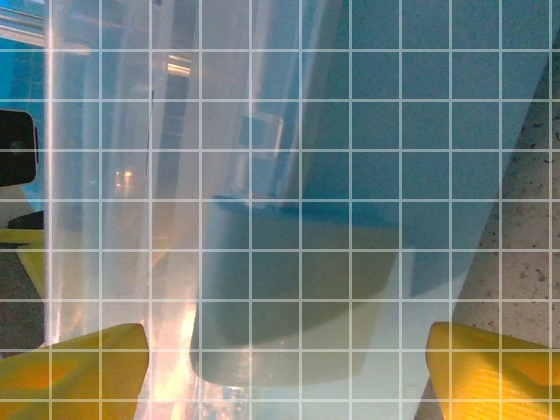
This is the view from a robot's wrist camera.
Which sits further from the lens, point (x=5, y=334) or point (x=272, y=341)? Point (x=5, y=334).
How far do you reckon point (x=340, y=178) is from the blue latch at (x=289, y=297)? Roughly 32 mm.
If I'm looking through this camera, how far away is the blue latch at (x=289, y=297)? Roughly 81 mm.
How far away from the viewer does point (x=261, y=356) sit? Roughly 84 mm.
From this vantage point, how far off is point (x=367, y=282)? Roughly 88 mm.
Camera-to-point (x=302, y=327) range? Roughly 85 mm.
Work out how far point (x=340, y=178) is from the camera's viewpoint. Roughly 85 mm.
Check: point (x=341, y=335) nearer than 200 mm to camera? Yes.
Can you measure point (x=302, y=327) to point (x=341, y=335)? Roughly 13 mm.
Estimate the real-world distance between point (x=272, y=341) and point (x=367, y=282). Roughly 28 mm.
